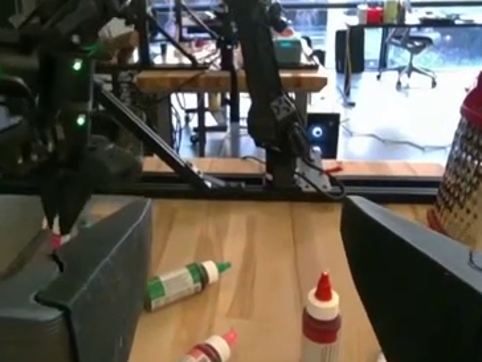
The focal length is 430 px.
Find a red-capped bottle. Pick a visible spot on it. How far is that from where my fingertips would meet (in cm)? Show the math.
Where the fingertips would meet: at (257, 219), depth ≈ 10.9 cm
Red-capped bottle: at (322, 320), depth ≈ 37.3 cm
Forward = object depth - fingertip depth = 37.3 - 10.9 = 26.4 cm
Right of the fingertips ≈ 8.2 cm
Down from the fingertips ≈ 13.3 cm
Straight-line distance = √(forward² + right² + down²) = √(26.4² + 8.2² + 13.3²) = 30.7 cm
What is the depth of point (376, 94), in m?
4.21
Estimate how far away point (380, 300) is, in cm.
8.6
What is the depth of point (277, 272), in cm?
56.6
